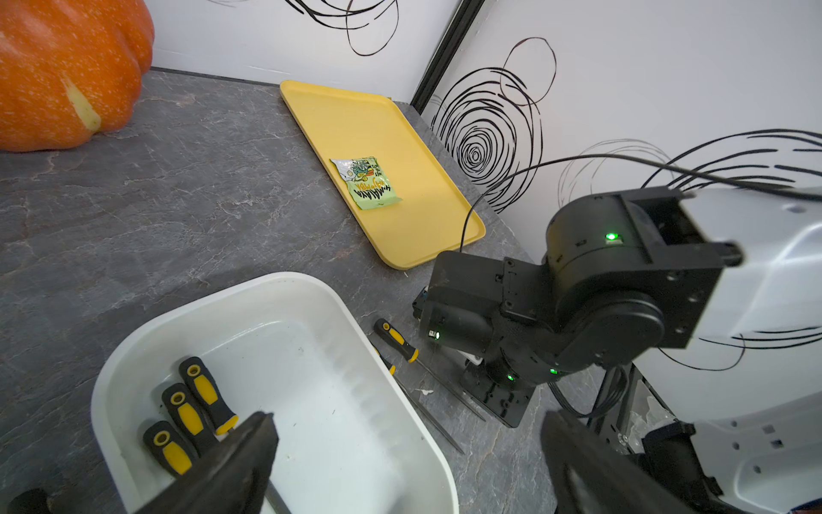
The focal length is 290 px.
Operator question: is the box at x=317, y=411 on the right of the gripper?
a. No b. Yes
a. No
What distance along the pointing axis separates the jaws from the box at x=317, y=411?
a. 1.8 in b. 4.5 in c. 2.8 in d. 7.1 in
b. 4.5 in
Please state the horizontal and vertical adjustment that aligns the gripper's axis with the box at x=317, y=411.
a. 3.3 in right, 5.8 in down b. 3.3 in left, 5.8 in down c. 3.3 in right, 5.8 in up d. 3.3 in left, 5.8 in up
b. 3.3 in left, 5.8 in down
